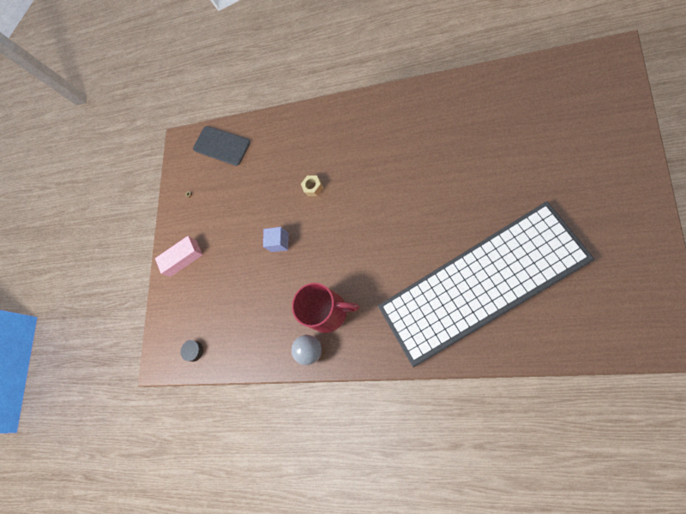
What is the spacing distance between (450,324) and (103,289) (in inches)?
79.03

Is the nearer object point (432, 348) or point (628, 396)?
point (432, 348)

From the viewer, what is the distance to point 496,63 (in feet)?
3.30

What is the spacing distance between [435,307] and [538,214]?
0.25 meters

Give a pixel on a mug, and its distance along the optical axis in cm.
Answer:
(319, 307), 97.5 cm

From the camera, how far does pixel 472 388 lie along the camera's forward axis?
5.650 ft

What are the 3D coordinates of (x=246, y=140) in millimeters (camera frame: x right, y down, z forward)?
(-222, -270, 1144)

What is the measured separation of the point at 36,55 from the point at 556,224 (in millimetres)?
3370

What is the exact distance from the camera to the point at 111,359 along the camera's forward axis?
224.1 centimetres

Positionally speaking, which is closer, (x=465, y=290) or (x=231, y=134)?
(x=465, y=290)

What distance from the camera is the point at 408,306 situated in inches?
35.63

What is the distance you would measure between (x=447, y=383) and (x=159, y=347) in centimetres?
105.5

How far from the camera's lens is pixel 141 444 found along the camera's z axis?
2073 millimetres

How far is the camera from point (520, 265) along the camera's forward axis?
862mm

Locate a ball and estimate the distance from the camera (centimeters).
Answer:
(306, 349), 90.4 centimeters

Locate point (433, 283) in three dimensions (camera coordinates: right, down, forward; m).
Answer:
(0.164, 0.049, 0.902)

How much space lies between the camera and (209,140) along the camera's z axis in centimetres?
118.0

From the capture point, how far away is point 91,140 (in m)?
2.69

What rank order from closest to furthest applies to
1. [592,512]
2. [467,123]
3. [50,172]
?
[467,123] < [592,512] < [50,172]
